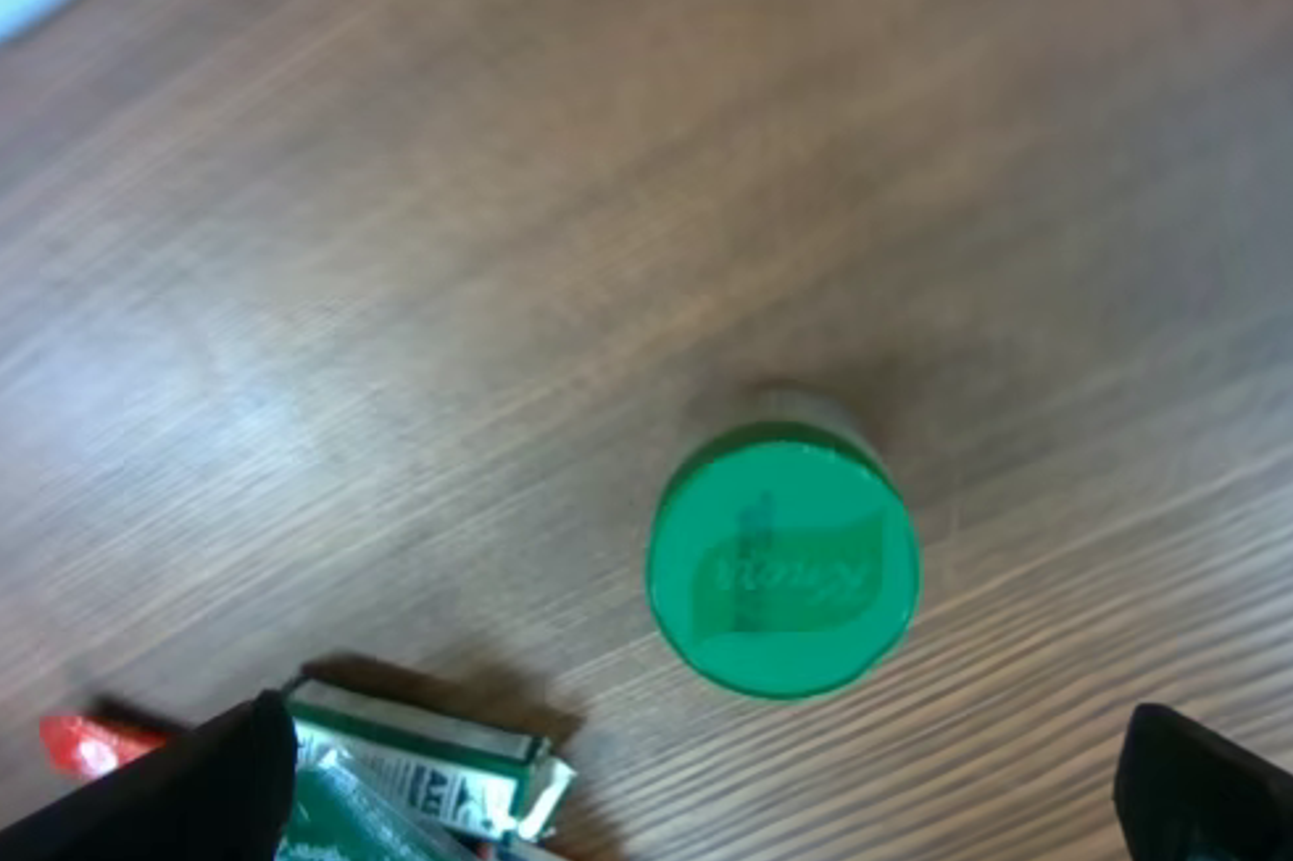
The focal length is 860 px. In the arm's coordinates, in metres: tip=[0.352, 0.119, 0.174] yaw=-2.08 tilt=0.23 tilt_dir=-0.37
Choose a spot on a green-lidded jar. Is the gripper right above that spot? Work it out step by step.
Green-lidded jar: at (786, 562)
Spot straight below the gripper: (723, 490)
Error right in the picture ≈ 0.015 m
Error up in the picture ≈ -0.017 m
Picture right, in the arm's axes = (cos(yaw), sin(yaw)) = (cos(-2.08), sin(-2.08)) = (-0.487, -0.873)
Picture up, in the arm's axes = (-sin(yaw), cos(yaw)) = (0.873, -0.487)
Move = error right * picture right + error up * picture up = 0.015 * (-0.487, -0.873) + (-0.017) * (0.873, -0.487) = (-0.022, -0.005) m
Target = tip + move = (0.352, 0.119) + (-0.022, -0.005) = (0.330, 0.114) m
Length of the move = sqrt((-0.022)^2 + (-0.005)^2) = 0.023 m
Lined up (within 0.02 m)? 0.023 >= 0.02, so no
